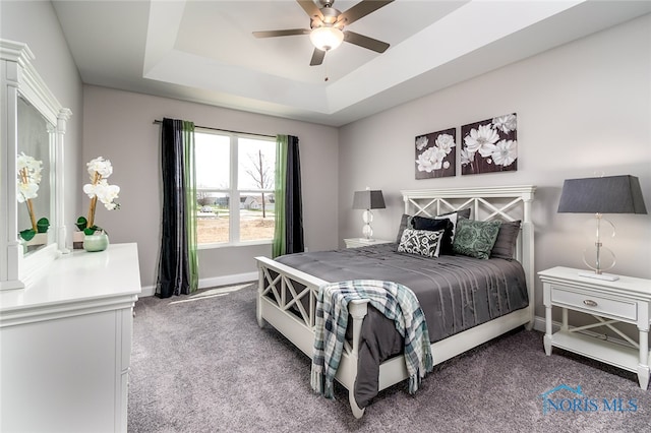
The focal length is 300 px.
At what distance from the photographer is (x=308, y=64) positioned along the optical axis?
12.1 ft

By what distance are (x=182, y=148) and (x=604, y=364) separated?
4.79 metres

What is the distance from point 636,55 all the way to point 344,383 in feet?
10.7

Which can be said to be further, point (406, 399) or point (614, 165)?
point (614, 165)

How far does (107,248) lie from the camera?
2.32 metres

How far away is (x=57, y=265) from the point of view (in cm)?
165

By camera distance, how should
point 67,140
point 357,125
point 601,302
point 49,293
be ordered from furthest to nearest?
point 357,125 > point 67,140 > point 601,302 > point 49,293

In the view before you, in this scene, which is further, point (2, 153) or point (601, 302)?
point (601, 302)

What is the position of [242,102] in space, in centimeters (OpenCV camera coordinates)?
(-114, -157, 411)

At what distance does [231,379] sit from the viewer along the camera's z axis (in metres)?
2.06

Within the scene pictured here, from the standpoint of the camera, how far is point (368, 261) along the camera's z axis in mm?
2713

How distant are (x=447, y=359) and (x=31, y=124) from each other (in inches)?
113

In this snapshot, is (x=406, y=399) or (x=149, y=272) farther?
(x=149, y=272)

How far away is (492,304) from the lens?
2400 mm

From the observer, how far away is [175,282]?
391 cm

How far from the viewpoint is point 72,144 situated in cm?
283

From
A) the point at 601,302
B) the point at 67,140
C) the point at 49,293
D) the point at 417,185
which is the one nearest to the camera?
the point at 49,293

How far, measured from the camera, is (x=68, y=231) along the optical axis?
2645mm

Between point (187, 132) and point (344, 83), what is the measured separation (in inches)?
88.7

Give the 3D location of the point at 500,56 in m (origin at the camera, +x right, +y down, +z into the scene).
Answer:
(1.70, -1.55, 2.90)

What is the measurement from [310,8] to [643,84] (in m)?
2.59

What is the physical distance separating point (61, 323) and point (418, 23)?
346 centimetres

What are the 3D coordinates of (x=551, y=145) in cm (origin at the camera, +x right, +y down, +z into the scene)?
(213, -66, 280)
